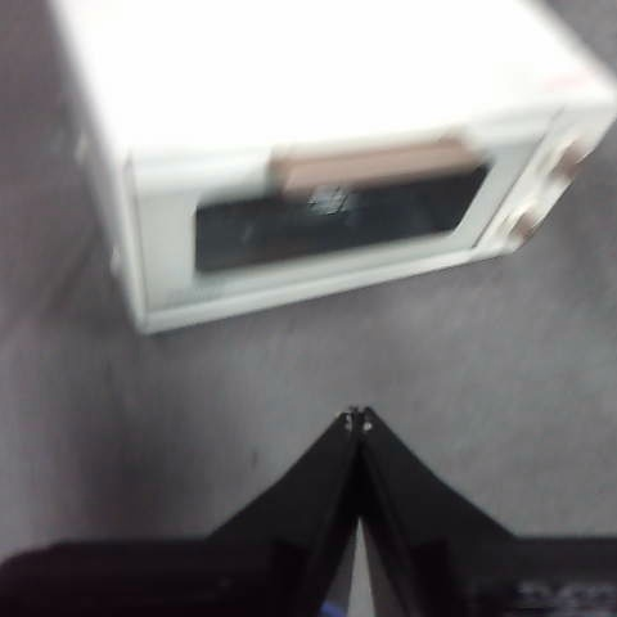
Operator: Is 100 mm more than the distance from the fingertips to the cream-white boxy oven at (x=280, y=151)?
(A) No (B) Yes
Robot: (A)
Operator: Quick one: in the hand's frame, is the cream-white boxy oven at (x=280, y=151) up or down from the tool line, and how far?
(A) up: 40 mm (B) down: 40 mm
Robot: (A)
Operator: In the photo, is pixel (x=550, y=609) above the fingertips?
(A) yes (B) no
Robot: (B)
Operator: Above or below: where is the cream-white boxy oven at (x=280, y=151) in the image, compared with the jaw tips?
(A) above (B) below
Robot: (A)
